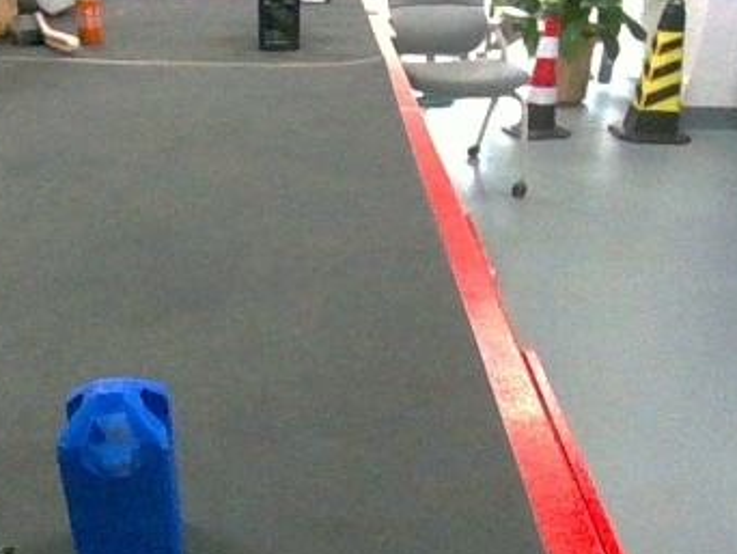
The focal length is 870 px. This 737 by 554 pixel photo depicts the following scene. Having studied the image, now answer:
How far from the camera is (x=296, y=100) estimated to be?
126.8cm

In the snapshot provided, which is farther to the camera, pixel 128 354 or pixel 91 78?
pixel 91 78

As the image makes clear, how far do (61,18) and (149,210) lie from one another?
1241 mm

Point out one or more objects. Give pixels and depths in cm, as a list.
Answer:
- red edge strip (518, 382): 57.9 cm

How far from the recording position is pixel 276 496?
44.4 cm

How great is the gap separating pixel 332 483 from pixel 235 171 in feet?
1.892

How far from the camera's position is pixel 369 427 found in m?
0.511

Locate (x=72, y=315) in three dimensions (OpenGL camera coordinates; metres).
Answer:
(-0.222, -0.029, -0.634)

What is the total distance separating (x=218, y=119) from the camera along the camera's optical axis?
1.164 meters

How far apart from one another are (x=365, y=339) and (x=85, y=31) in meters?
1.222

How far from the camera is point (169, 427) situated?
36.8cm

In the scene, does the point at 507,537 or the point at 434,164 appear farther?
the point at 434,164

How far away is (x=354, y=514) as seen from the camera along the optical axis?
43.4cm

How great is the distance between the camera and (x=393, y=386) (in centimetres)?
55.9

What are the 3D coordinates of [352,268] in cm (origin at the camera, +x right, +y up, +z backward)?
(-1.5, 0.6, -74.4)

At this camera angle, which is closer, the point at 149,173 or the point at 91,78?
the point at 149,173

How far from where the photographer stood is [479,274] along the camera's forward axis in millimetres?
733

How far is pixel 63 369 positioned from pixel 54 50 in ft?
3.805
